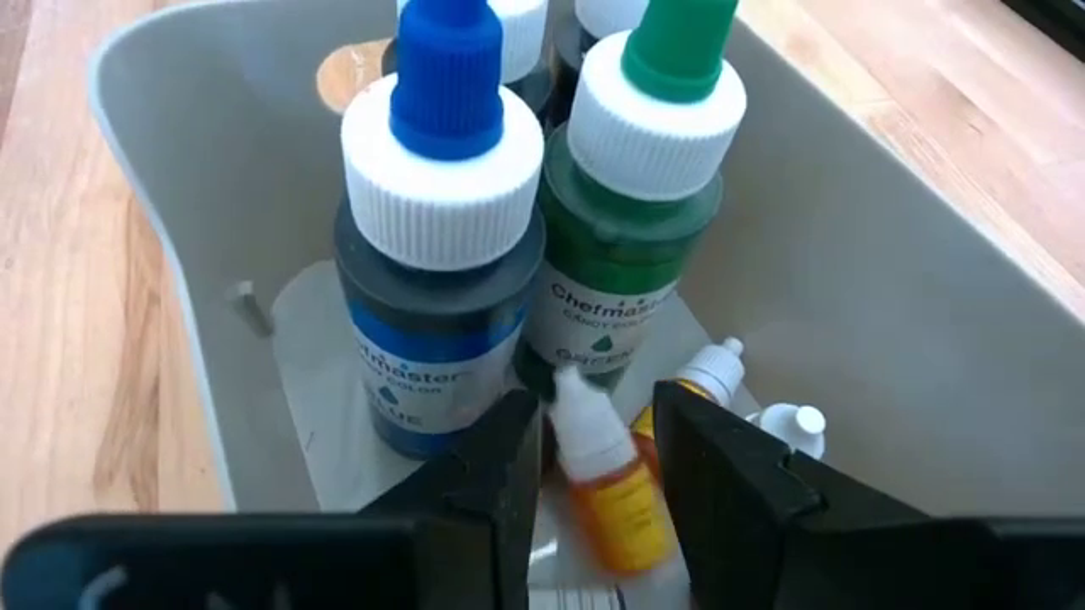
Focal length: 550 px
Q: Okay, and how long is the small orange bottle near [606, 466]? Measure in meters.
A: 0.05 meters, roughly.
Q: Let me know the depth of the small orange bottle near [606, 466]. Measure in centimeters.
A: Somewhere near 12 centimeters.
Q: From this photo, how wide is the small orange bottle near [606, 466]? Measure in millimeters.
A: About 17 millimeters across.
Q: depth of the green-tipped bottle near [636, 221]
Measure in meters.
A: It's about 0.10 meters away.
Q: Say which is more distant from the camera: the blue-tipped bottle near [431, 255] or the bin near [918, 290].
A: The bin is more distant.
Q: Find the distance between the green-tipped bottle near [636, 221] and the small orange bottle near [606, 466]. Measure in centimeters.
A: It's about 6 centimeters.
